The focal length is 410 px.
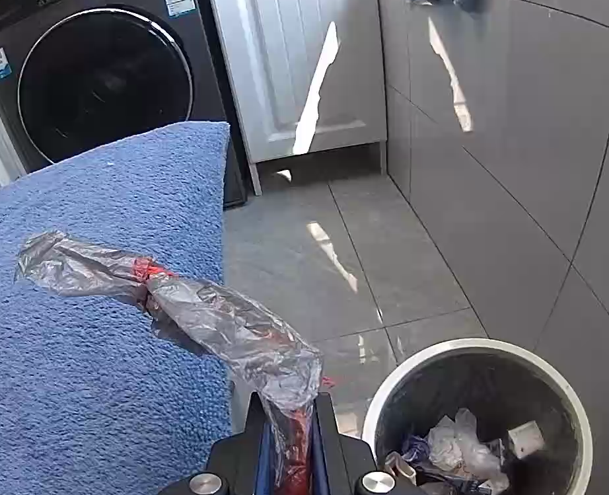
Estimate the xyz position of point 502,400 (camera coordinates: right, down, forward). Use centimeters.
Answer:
(24.6, 17.9, 43.1)

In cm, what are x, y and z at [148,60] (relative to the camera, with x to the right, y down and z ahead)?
(-36.1, -45.8, 85.1)

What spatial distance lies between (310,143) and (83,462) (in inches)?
41.63

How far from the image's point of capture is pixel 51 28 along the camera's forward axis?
0.735 metres

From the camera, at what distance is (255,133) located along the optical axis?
1.081 meters

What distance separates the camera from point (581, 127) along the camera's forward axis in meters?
0.372

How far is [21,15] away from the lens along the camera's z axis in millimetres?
698

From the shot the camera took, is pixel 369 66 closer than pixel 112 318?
No

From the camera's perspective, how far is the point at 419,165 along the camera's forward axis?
956mm

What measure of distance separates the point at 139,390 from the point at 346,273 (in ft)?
2.450

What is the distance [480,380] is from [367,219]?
26.23 inches

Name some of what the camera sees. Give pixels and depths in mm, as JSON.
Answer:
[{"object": "grey tiled floor", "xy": [349, 238], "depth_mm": 1007}, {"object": "round white bin", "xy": [574, 406], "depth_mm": 336}]

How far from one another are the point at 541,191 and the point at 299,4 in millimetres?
724

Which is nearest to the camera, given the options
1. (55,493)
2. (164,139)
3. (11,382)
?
(55,493)

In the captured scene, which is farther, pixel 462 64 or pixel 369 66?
pixel 369 66

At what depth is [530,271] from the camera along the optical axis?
55.5 cm

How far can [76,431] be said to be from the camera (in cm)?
17.6

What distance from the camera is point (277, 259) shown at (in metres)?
0.981
